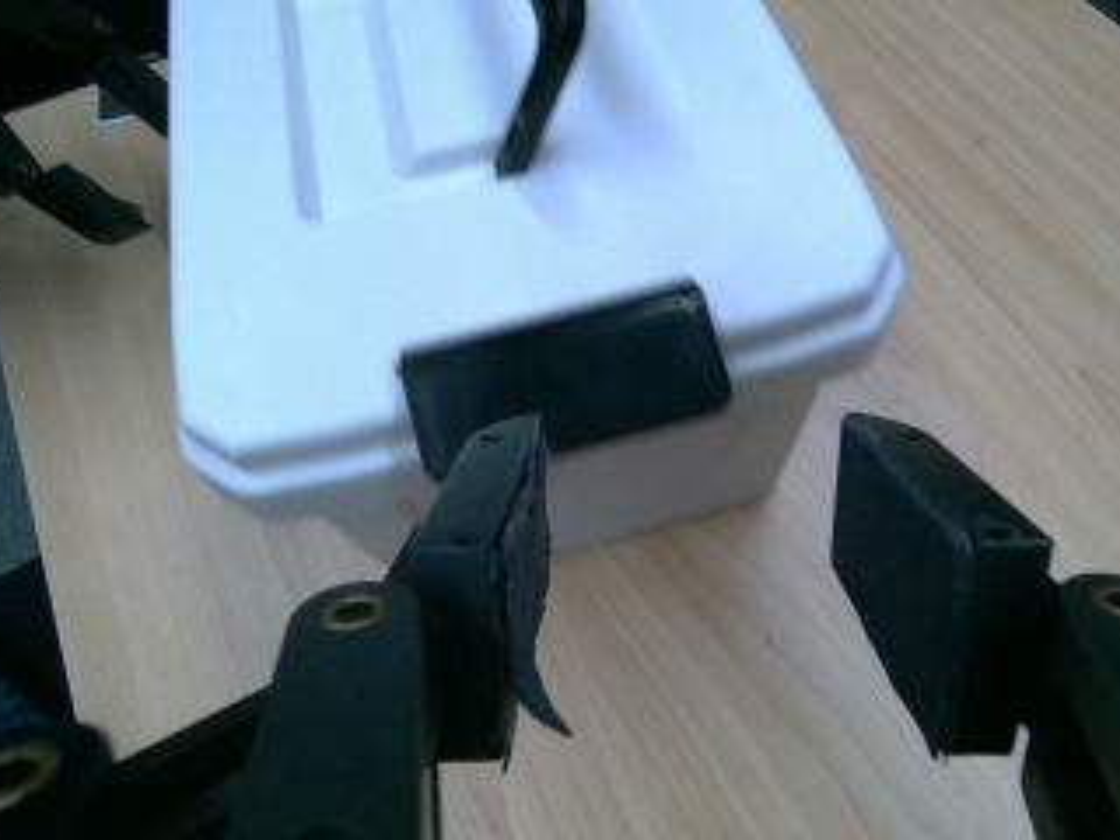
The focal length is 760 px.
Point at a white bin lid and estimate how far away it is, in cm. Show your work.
Location: (365, 253)
Endpoints: (173, 257), (894, 257)
Apparent span = 894 − 173 = 721 px
Real span ≈ 17.9 cm
Depth = focal length × real span / apparent span = 760 × 17.9 / 721 = 18.9 cm
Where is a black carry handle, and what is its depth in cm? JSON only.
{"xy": [523, 127], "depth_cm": 18.2}
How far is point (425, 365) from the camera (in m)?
0.168
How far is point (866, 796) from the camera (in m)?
0.255
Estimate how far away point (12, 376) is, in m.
0.348
